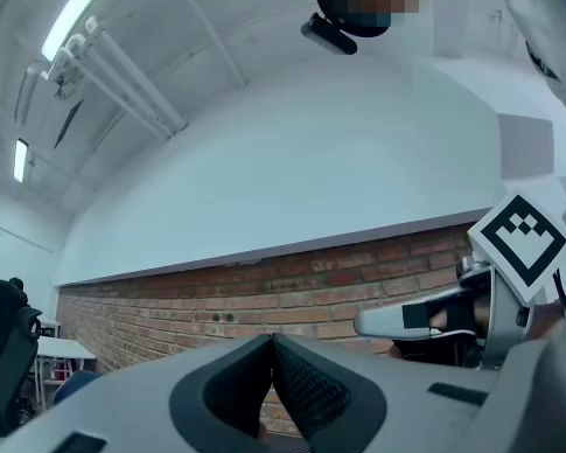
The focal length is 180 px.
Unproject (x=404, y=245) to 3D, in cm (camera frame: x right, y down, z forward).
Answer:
(46.2, 6.3, 60.3)

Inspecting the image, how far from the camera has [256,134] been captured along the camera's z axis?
0.962 metres

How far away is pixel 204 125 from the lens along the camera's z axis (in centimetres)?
130.3

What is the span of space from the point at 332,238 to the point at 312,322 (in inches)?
12.30

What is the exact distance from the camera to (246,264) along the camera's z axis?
2.524ft

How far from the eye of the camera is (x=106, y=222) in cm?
132.3

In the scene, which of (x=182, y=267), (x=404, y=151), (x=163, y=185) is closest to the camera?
(x=404, y=151)

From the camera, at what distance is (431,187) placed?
528 mm

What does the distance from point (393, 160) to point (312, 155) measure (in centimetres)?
33.0

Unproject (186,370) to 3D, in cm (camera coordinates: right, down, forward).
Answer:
(-4.0, 5.9, 5.2)

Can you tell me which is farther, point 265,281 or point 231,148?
point 231,148

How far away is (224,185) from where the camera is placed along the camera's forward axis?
33.29 inches

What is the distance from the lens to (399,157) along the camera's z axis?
2.028 feet

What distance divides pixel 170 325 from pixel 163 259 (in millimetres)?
365

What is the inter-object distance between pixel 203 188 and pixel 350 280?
0.838 metres

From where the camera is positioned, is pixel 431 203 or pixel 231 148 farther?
pixel 231 148

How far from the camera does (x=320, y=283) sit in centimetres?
63.8

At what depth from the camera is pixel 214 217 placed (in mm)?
768

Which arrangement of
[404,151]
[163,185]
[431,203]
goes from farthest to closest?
[163,185] → [404,151] → [431,203]

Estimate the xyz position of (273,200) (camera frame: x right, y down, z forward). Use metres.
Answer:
(-0.036, -0.105, 0.701)

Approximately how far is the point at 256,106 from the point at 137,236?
121.0 cm

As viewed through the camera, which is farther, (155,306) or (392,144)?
(155,306)

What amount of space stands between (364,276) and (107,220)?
221.4 cm
